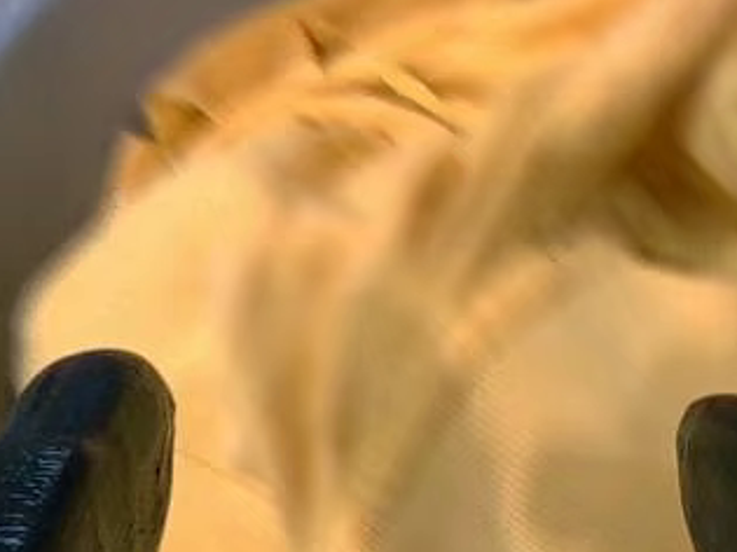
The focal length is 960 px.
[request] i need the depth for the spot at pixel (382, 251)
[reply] About 17.1 cm
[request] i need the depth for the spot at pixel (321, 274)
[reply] About 17.7 cm
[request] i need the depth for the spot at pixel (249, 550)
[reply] About 16.8 cm
